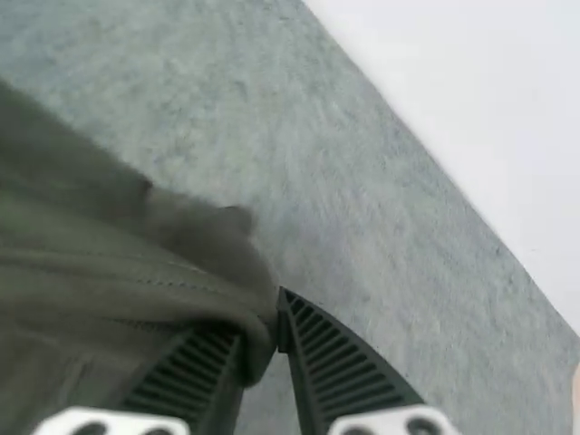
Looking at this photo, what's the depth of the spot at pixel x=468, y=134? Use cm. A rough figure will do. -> approximately 34 centimetres
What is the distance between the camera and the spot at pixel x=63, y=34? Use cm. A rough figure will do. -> approximately 21 centimetres
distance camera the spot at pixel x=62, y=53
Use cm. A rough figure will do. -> approximately 20 centimetres
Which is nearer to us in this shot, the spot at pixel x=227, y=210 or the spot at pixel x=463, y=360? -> the spot at pixel x=227, y=210
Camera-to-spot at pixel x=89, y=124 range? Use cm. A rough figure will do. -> approximately 21 centimetres
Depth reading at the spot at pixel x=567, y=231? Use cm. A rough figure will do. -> approximately 37 centimetres
